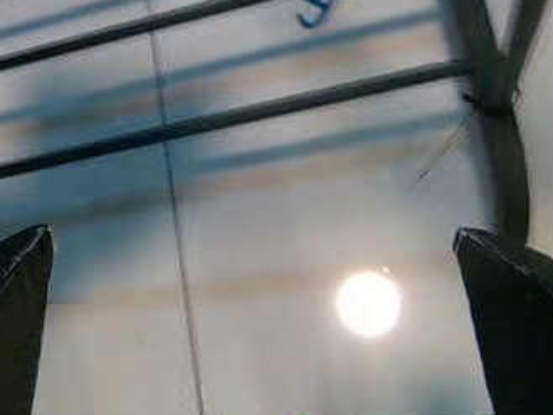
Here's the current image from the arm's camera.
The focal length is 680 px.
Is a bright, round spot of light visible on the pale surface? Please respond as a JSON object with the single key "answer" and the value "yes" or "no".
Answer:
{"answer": "yes"}
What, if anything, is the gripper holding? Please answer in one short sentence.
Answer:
The gripper is not holding anything.
In this image, which is closer: the tiled floor at column 303, row 204 or the spot at pixel column 520, row 309?
Answer:
The spot at pixel column 520, row 309
Give me the depth of the spot at pixel column 463, row 19. Report lengths in cm.
Answer:
About 56.5 cm
Check whether the distance from the camera to the spot at pixel column 71, row 321 exceeds 91 cm. True or false?
Answer:
False
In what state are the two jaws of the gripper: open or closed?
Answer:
Open
What depth does the camera see the spot at pixel column 152, row 126 at? Report lengths in cm.
Answer:
About 72.2 cm
